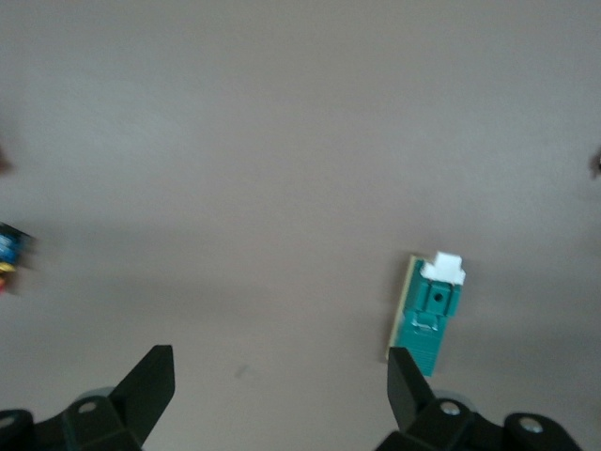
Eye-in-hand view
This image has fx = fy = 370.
- Find the load switch and give the pixel.
- column 430, row 315
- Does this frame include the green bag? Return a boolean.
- false
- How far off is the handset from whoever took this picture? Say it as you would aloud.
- not in this picture
